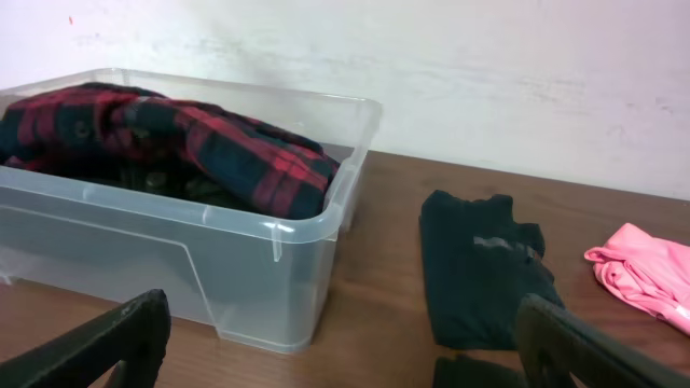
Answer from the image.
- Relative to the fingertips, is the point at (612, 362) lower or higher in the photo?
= Lower
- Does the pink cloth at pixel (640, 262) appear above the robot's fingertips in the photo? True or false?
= True
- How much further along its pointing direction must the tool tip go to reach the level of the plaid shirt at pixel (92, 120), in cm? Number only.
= 19.7
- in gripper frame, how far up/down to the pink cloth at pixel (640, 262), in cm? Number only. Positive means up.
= -13.2
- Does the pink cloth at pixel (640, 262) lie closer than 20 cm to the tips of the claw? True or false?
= False
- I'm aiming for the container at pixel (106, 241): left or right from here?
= left
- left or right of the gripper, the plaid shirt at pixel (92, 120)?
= left
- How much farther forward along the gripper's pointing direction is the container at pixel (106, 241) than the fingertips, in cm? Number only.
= 13.2
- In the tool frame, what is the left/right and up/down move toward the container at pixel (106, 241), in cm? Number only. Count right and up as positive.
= [-16.4, -6.0]
